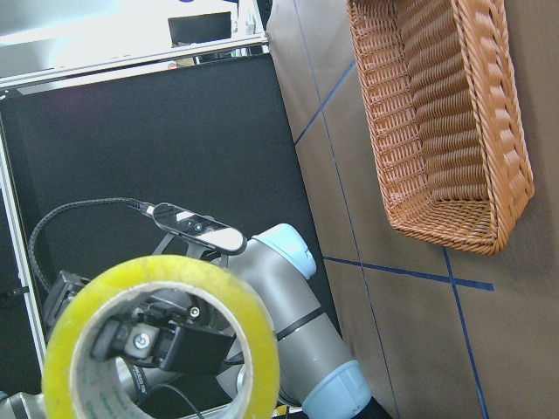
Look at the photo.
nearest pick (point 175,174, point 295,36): Point 295,36
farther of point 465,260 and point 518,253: Point 465,260
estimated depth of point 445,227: 48.3 centimetres
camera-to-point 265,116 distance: 142.0 centimetres
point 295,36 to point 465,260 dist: 78.7 centimetres
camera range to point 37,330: 122.0 centimetres
